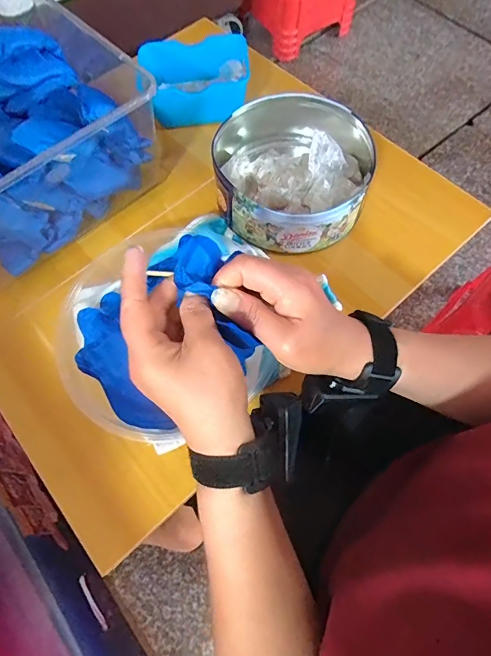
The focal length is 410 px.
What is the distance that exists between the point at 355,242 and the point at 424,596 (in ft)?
1.238

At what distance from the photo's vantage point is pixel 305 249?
486mm

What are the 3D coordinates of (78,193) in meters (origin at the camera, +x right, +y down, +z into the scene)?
(-0.195, -0.157, 0.476)

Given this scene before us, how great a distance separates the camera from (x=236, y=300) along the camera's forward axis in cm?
29.6

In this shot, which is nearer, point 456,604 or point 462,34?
point 456,604

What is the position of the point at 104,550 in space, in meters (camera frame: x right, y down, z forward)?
(-0.131, 0.206, 0.377)

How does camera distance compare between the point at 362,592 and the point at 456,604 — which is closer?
the point at 456,604

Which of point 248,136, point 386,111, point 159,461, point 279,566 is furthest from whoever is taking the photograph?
point 386,111

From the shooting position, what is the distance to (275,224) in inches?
17.73

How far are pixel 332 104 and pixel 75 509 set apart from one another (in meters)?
0.532

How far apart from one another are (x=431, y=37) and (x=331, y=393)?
142.1 centimetres

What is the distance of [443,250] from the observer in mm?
491

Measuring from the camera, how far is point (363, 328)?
328 millimetres

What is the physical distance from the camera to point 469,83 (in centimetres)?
123.8

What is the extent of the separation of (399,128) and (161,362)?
117.9 cm

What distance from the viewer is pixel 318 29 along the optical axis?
1.268 metres

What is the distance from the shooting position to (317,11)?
4.005ft

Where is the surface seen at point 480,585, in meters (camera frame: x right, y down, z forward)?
(0.119, 0.130, 0.206)

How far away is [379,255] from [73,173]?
0.373m

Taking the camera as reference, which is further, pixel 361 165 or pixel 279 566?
pixel 361 165

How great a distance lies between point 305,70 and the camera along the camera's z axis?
50.96 inches

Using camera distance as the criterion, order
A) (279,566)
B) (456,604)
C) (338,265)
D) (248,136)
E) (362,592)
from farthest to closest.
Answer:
(248,136), (338,265), (279,566), (362,592), (456,604)

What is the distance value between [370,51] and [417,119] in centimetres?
31.8
